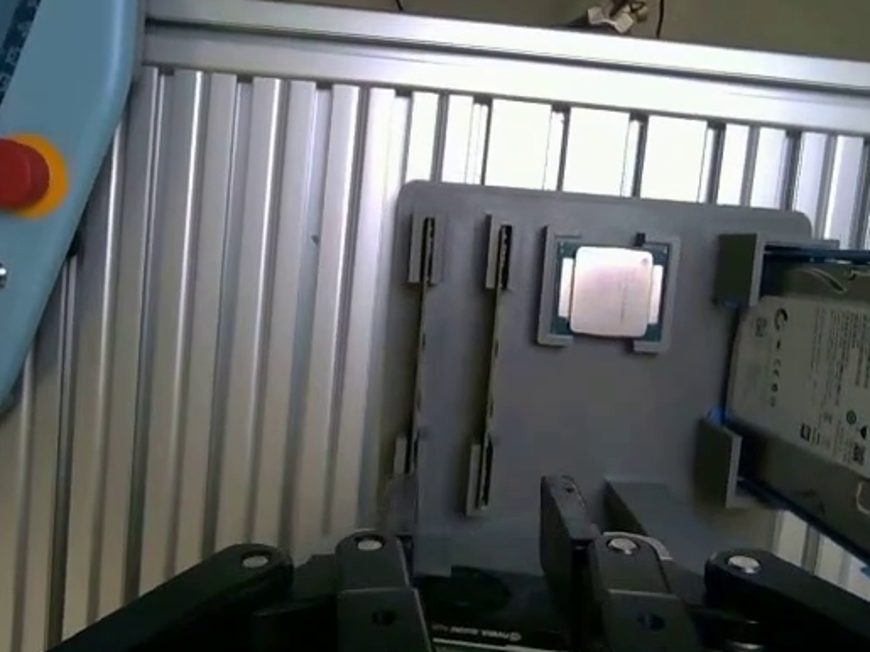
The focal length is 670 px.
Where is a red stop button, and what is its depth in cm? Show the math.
Pixel: (7, 171)
Endpoints: (8, 139), (8, 208)
Size in the image = 208 - 139 = 69 px
Actual size ≈ 2.9 cm
Depth = focal length × actual size / size in the image = 670 × 2.9 / 69 = 28.2 cm
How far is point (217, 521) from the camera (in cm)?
35.1
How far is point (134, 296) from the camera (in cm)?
34.2
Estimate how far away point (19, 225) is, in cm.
29.7
